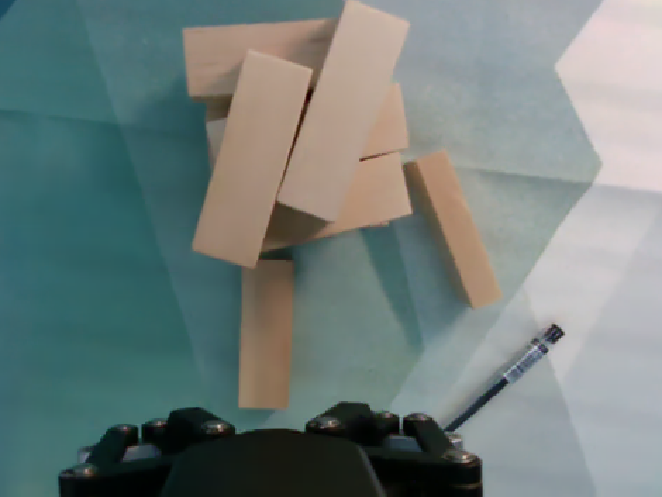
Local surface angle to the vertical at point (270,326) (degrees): 87
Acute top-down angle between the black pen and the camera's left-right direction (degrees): 46
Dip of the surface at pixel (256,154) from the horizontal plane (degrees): 4
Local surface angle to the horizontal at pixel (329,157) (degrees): 1
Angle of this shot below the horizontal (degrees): 79
